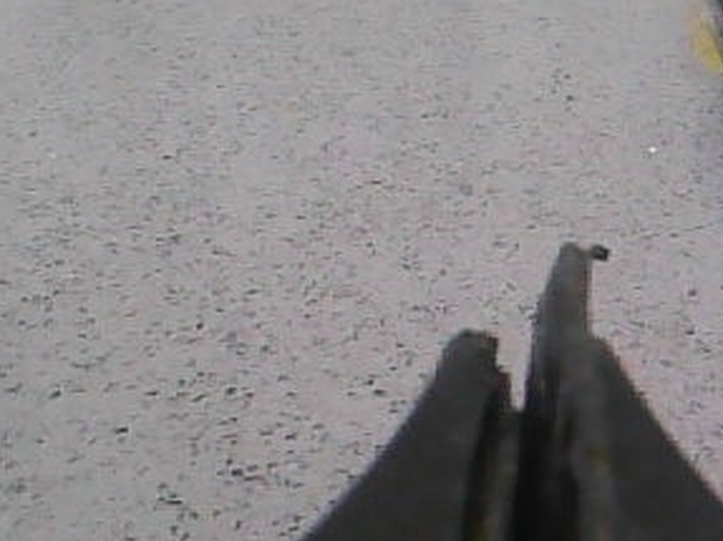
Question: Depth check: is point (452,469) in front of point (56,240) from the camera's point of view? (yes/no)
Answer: yes

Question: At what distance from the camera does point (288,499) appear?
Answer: 0.252 m

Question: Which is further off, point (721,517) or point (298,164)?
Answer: point (298,164)

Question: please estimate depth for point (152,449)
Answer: 0.269 m

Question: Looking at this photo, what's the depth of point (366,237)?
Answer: 0.350 m

